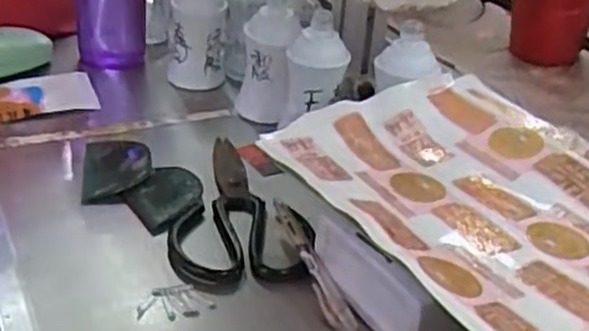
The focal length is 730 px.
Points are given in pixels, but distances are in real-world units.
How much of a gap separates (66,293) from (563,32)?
0.564 meters

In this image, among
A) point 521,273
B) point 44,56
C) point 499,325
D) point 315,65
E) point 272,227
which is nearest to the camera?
point 499,325

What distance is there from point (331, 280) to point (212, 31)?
1.013 ft

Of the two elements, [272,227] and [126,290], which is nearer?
[126,290]

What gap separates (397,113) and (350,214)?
15.6 centimetres

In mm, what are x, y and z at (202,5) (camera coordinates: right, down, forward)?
(-84, -146, 668)

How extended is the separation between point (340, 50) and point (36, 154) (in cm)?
27.1

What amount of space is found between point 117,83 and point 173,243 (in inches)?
10.40

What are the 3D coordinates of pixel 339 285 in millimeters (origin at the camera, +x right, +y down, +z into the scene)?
(30, 81, 491)

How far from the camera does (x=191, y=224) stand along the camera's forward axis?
0.544m

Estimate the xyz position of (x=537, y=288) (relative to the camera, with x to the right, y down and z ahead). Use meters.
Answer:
(0.142, 0.072, 0.431)

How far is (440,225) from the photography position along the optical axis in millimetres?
489

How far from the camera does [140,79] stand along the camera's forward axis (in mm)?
731

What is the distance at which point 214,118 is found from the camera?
69.7cm

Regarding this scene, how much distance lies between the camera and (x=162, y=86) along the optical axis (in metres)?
0.719

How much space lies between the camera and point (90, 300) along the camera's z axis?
0.462 m

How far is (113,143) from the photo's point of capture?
2.023ft

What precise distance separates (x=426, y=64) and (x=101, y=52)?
332 millimetres

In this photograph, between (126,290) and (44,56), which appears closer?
(126,290)

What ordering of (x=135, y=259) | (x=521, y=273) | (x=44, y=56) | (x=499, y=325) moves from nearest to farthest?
1. (x=499, y=325)
2. (x=521, y=273)
3. (x=135, y=259)
4. (x=44, y=56)

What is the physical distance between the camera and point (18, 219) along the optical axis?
1.729 feet

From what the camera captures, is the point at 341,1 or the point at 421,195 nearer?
the point at 421,195

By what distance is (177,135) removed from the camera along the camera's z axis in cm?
66.2
